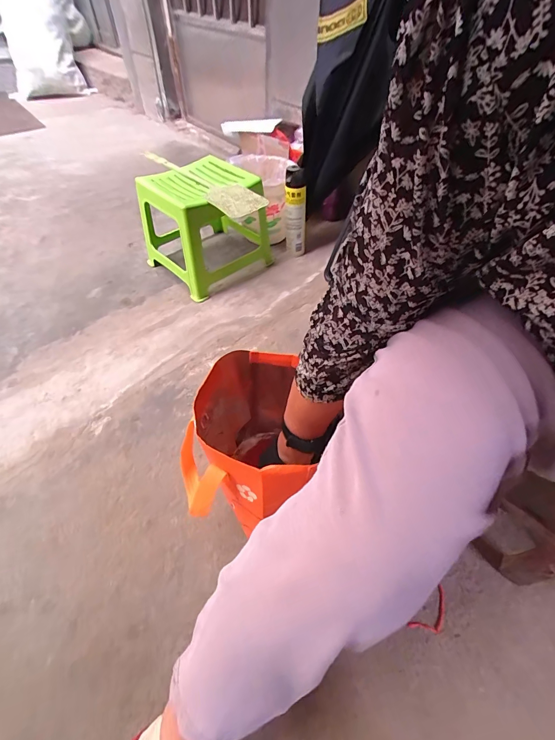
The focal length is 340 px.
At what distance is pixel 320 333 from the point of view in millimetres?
341

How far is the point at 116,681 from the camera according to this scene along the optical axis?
48.6 centimetres

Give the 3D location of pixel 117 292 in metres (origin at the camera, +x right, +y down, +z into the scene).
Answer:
(-0.507, -0.245, 1.068)

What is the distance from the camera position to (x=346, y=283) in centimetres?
29.5

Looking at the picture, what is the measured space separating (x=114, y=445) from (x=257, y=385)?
1.138ft

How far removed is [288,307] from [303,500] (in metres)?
0.810

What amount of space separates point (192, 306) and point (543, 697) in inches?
42.25

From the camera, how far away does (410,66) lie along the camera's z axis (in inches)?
6.54

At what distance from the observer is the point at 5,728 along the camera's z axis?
1.474 ft

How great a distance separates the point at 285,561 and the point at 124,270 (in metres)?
1.121

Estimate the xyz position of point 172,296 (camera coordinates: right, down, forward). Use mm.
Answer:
(-326, -228, 1050)

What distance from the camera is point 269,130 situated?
1.114 metres

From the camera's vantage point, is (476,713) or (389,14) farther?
(389,14)

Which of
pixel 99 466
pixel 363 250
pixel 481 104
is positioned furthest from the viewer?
pixel 99 466

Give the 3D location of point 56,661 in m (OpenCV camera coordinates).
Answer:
(-0.326, 0.430, 0.499)

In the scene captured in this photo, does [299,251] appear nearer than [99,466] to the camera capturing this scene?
No

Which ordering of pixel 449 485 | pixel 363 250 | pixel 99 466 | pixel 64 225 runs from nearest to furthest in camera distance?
pixel 449 485
pixel 363 250
pixel 99 466
pixel 64 225

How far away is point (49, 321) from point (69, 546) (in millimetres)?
650

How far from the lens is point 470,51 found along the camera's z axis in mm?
147

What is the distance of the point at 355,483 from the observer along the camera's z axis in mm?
210

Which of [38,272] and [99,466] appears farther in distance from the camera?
[38,272]

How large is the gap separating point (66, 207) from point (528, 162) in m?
1.576

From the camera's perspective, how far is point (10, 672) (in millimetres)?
489
